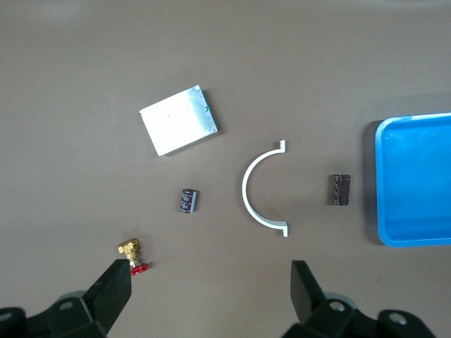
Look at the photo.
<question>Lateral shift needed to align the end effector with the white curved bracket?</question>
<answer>Right by 0.111 m.</answer>
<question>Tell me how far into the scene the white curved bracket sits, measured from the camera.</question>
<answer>About 0.570 m.</answer>
